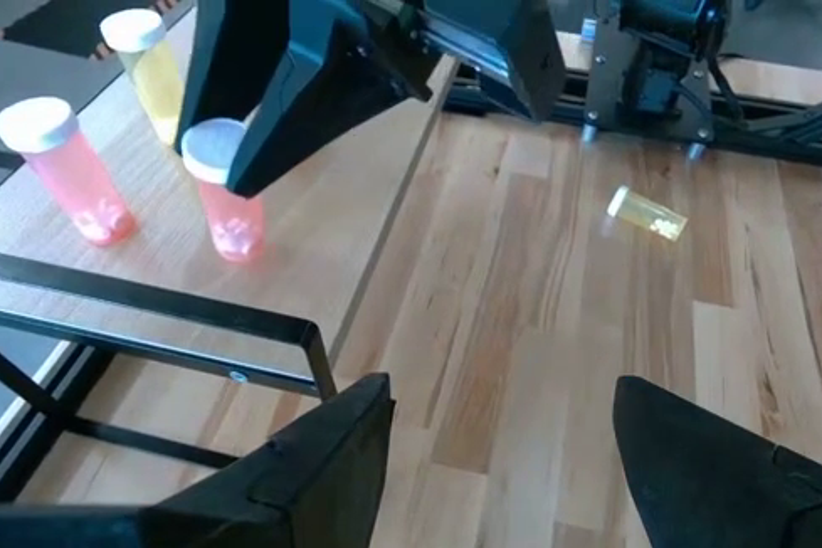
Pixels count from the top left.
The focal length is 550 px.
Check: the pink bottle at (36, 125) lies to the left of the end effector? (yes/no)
yes

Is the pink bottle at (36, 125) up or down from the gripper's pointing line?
up

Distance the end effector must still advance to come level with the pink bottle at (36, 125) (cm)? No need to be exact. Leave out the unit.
12

